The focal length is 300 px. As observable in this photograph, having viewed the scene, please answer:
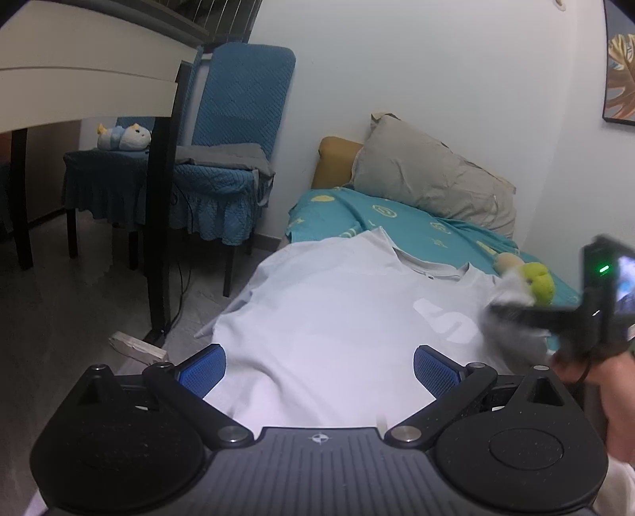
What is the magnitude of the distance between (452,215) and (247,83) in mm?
949

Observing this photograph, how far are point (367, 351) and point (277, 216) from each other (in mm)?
1086

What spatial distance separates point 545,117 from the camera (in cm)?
95.7

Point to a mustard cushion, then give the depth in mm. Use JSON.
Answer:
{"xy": [335, 159], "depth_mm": 1025}

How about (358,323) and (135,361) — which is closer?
(358,323)

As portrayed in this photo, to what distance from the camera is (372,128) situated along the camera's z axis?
1.041 metres

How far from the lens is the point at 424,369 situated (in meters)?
0.122

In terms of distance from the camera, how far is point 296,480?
4.6 cm

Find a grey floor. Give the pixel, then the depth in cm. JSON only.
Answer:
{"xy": [79, 294], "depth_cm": 74.8}

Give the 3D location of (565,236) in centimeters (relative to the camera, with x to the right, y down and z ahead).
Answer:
(109.1, -17.8, 97.7)

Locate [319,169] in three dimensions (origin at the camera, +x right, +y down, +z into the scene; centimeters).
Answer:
(-0.6, -39.8, 105.3)

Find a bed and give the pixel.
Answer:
[401, 222]

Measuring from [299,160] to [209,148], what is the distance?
0.376m

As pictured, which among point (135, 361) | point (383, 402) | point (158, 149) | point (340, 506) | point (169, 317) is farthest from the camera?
point (169, 317)

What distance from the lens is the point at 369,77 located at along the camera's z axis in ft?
3.245

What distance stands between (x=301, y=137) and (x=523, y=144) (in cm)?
102.9

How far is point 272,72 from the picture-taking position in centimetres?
97.2

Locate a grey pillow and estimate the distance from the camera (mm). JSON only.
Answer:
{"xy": [433, 175], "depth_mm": 953}

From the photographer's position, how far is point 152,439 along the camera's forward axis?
50 mm

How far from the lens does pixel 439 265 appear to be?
1.638 feet

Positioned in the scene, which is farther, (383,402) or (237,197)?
(237,197)
